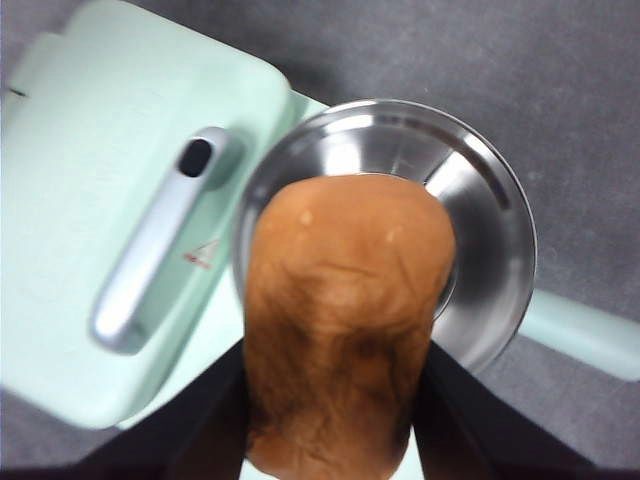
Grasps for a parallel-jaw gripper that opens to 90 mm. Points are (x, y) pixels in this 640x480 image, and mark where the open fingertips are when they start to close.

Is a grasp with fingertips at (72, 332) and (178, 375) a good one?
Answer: No

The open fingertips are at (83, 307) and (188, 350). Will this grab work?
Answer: No

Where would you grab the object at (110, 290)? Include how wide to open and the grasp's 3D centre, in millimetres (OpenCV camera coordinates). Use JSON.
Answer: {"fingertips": [[121, 219], [225, 255]], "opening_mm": 67, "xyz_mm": [-90, -1, 262]}

